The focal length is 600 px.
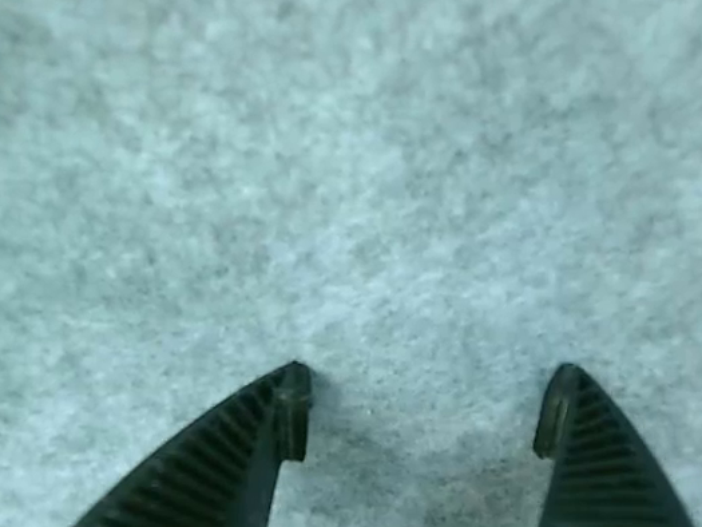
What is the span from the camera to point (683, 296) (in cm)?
10.8

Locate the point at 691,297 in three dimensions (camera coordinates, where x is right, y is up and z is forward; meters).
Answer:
(0.061, -0.006, 0.108)

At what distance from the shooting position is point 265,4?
3.39 inches

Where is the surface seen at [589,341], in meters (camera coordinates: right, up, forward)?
(0.044, -0.014, 0.112)

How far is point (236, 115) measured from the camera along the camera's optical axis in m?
0.093

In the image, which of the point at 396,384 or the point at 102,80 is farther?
the point at 396,384

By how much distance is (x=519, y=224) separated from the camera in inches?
3.98

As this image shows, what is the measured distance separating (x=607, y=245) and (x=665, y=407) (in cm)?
3.9

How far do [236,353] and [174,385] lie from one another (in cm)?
1.4

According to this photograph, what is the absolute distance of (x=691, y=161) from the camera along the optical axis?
0.317ft

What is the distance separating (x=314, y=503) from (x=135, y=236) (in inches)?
2.71

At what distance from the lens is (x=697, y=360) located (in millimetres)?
114

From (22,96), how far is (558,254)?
0.294ft

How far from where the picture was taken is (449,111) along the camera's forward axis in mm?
93

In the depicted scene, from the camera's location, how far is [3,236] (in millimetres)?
102

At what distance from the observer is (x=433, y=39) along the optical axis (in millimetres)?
88

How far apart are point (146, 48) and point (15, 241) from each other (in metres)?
0.041

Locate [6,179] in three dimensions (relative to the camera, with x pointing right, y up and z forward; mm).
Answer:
(-56, 13, 97)

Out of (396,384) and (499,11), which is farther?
(396,384)

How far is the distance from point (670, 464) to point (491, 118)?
84 millimetres

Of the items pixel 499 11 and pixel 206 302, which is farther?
pixel 206 302
